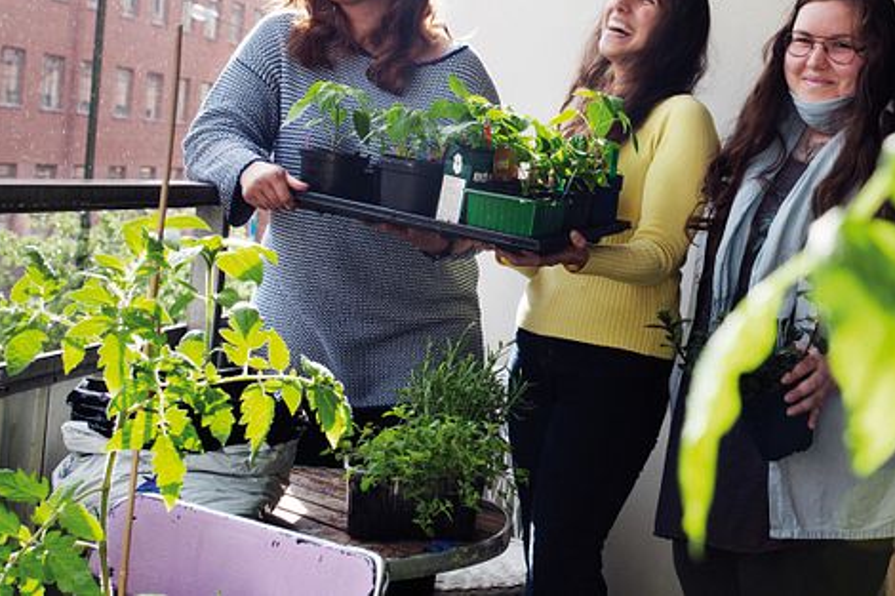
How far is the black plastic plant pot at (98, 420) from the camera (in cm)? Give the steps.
Edges: (69, 419), (285, 405)
Physical size ≈ 31.6 cm
Size in the image = sqrt((285 - 69)^2 + (419 - 405)^2) = 216 px
Focal length ≈ 1250 px
Distance = focal length * physical size / size in the image = 1250 * 31.6 / 216 = 182.9 cm
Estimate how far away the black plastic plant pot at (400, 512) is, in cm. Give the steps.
Edges: (347, 504), (476, 532)
Physical size ≈ 19.7 cm
Size in the image = sqrt((476 - 347)^2 + (532 - 504)^2) = 132 px
Distance = focal length * physical size / size in the image = 1250 * 19.7 / 132 = 186.6 cm
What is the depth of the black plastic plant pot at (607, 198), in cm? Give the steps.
Edges: (612, 175), (608, 224)
Physical size ≈ 9.0 cm
Size in the image = sqrt((612 - 608)^2 + (224 - 175)^2) = 49 px
Distance = focal length * physical size / size in the image = 1250 * 9.0 / 49 = 229.6 cm
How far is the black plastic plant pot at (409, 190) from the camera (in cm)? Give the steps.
Edges: (376, 185), (442, 185)
Physical size ≈ 11.1 cm
Size in the image = 442 - 376 = 66 px
Distance = focal length * physical size / size in the image = 1250 * 11.1 / 66 = 210.2 cm
